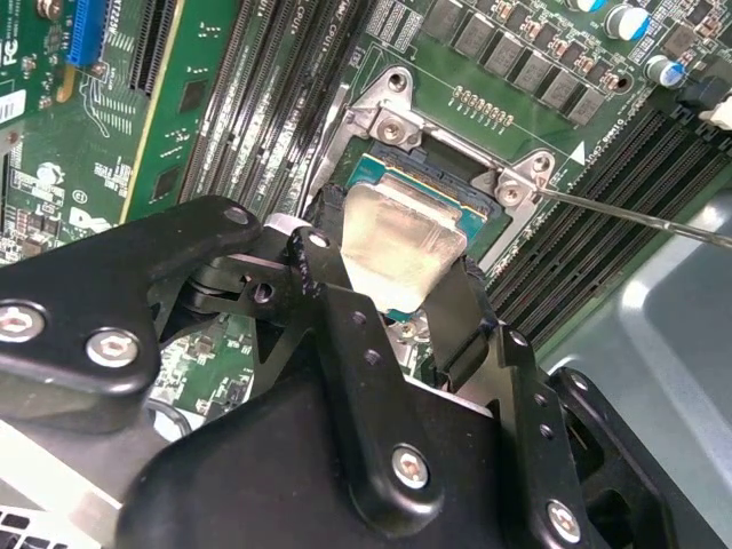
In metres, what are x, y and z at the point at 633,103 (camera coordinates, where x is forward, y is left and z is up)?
(0.141, -0.085, 0.053)

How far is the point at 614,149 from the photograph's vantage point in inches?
5.89

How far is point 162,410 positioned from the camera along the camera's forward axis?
0.710 ft

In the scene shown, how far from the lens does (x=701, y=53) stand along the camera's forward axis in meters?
0.132

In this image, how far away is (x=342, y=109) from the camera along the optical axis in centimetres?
14.3

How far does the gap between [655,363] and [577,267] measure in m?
0.043

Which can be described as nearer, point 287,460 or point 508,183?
point 287,460

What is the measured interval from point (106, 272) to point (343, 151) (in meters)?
0.096

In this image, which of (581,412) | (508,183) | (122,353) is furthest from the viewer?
(508,183)

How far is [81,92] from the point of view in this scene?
0.142 meters

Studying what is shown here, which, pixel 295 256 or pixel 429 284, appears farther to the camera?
pixel 429 284

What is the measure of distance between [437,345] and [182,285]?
0.077m

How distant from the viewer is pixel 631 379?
0.538ft

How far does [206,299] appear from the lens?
0.099m

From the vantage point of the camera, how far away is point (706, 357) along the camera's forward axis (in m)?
0.146

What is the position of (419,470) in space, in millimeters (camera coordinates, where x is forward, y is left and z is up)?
(62, -8, -27)

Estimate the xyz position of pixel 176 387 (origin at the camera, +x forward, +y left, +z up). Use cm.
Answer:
(22.2, 9.2, -5.7)

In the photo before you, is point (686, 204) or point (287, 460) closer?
point (287, 460)

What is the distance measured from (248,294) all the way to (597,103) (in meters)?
0.118

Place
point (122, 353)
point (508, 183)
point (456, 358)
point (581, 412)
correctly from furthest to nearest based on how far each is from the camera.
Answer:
point (508, 183) > point (456, 358) > point (581, 412) > point (122, 353)

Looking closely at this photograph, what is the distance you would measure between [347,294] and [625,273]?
0.136 m

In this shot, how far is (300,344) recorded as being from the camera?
0.091 metres

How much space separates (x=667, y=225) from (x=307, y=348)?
0.293 ft
